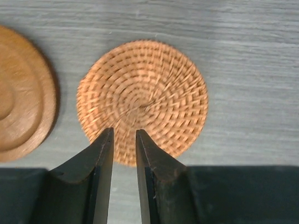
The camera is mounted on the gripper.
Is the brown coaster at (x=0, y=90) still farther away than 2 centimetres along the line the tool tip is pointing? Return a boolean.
true
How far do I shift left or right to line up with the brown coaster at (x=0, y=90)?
left 9.6 centimetres
